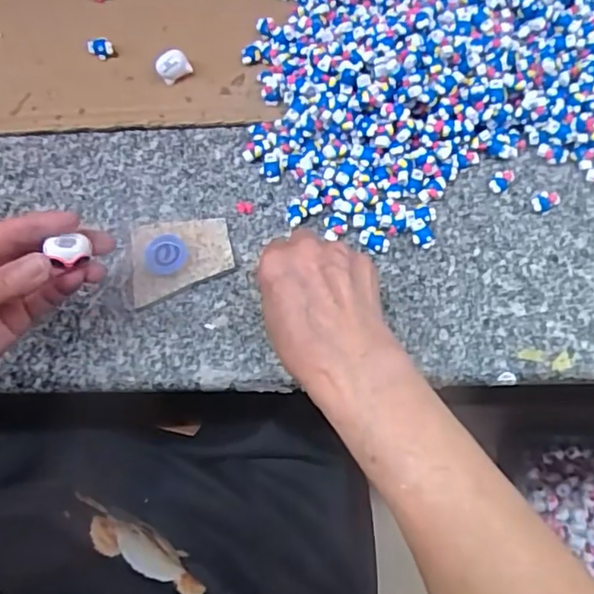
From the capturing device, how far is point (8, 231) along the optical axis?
360mm

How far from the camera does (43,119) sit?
0.50 meters

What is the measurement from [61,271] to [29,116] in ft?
0.67

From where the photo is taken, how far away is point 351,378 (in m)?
0.30

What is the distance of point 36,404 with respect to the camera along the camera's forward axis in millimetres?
535

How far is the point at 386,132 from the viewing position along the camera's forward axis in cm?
43.9

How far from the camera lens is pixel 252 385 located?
41.9 centimetres

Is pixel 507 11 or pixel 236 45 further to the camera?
pixel 236 45

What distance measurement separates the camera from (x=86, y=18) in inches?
21.28

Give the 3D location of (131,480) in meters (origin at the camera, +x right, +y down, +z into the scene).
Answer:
(-0.127, 0.141, 0.476)

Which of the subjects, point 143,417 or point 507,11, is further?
point 143,417

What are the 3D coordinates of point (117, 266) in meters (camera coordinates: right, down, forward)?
(-0.134, -0.023, 0.457)

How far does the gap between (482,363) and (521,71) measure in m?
0.23

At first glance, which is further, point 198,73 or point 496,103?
point 198,73

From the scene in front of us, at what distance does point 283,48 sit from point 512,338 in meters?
0.30

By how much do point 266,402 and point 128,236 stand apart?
178 mm

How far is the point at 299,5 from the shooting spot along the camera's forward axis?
511mm

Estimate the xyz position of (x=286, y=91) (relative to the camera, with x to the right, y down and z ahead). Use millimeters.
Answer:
(-8, -166, 475)

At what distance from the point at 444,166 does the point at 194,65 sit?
0.24 meters

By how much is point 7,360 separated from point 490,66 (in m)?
0.41

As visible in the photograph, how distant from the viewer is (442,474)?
10.69 inches
